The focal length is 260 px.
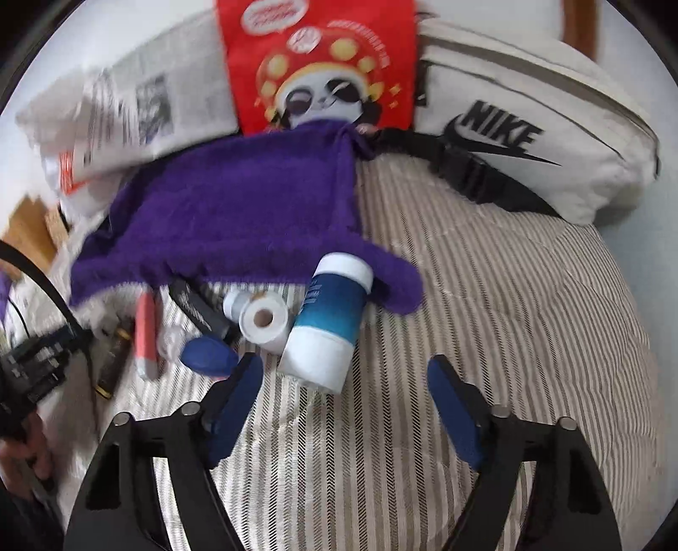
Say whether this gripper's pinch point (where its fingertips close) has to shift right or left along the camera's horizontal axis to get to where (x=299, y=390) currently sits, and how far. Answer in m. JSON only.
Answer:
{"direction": "left", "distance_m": 0.028}

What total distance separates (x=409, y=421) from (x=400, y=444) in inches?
0.58

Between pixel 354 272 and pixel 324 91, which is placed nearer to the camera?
pixel 354 272

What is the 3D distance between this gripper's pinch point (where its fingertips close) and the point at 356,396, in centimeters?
3.3

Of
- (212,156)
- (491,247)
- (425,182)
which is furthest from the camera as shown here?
(212,156)

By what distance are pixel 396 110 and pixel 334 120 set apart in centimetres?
8.1

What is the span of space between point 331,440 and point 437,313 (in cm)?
10.8

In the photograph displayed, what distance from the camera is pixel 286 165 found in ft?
0.91

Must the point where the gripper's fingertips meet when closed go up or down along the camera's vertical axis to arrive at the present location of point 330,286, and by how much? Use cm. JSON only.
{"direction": "up", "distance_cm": 3.8}

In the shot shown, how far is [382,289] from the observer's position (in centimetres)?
16.9

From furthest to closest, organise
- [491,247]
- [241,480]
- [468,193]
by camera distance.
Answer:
1. [468,193]
2. [491,247]
3. [241,480]

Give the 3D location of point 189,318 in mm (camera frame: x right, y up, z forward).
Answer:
(-116, -22, 171)

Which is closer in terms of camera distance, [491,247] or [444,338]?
[444,338]

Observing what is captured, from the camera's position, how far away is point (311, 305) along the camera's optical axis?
0.470ft

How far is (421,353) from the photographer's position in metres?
0.16

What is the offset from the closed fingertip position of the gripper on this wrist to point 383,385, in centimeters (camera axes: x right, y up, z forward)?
(2.2, -2.1, 1.9)

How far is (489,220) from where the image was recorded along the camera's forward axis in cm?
22.5

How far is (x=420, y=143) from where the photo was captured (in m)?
0.28

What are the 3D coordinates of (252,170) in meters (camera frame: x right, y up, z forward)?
(-0.112, 0.144, 0.282)

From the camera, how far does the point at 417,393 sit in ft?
0.47

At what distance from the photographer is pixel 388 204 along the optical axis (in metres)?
0.24

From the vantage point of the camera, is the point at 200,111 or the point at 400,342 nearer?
the point at 400,342

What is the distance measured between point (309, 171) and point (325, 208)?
0.07m

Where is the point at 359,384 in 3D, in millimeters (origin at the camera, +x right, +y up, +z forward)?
(9, -57, 150)

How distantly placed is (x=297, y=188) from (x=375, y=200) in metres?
0.08

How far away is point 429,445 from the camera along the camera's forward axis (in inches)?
4.95

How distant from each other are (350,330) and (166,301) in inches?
6.54
